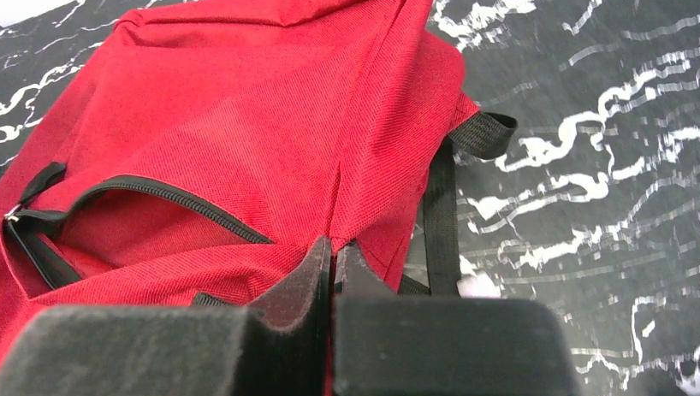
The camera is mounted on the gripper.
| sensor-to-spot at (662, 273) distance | 239 mm |
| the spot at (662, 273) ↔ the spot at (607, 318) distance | 49 mm |
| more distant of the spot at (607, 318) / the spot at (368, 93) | The spot at (607, 318) |
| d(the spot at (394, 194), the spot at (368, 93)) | 53 mm |
